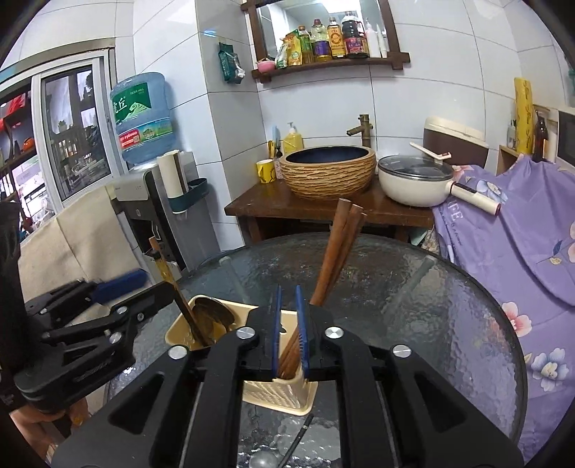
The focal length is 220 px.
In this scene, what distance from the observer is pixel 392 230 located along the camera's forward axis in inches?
28.02

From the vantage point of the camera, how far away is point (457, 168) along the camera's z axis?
0.600m

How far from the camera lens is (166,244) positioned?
842 mm

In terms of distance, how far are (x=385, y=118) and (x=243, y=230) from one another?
863mm

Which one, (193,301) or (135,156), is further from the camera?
(135,156)

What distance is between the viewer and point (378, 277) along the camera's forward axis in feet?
1.402

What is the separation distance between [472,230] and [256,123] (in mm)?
1059

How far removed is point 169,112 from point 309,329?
3.543 ft

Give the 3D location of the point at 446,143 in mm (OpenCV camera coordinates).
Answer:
(586, -328, 611)

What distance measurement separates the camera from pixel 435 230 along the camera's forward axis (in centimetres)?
58.8

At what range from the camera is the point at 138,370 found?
286 millimetres

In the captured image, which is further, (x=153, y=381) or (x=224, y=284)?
(x=224, y=284)

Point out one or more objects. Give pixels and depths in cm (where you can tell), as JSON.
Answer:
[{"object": "thin dark utensil", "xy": [297, 443]}, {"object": "basket", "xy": [284, 396], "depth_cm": 17.6}]

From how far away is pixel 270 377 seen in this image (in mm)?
65

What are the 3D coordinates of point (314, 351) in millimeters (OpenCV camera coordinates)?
(10, 43, 73)

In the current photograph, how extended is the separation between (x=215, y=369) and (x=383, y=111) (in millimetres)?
1101

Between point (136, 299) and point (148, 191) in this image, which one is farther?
point (148, 191)

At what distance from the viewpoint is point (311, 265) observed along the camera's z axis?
49.7 cm
